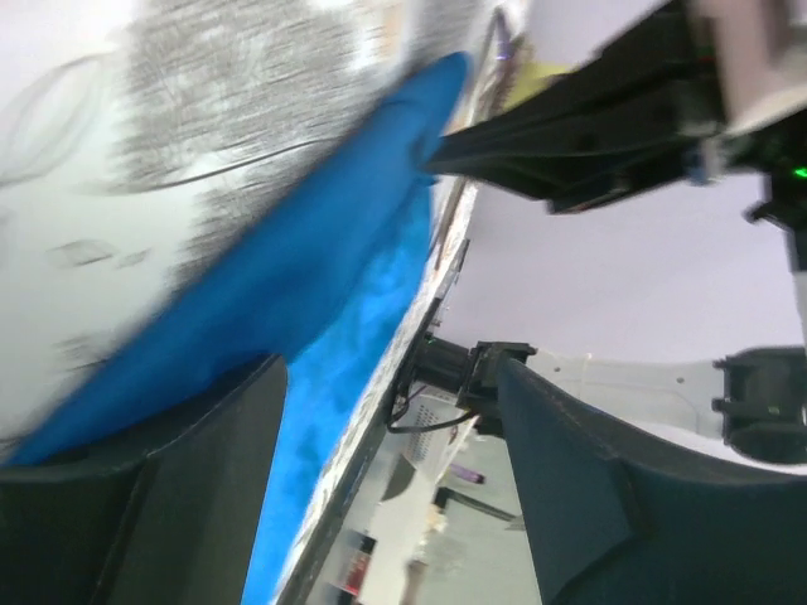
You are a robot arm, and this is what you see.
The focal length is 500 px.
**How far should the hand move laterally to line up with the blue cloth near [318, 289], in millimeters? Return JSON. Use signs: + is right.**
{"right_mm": -22}

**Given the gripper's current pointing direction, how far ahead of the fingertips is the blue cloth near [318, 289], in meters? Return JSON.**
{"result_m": 0.022}

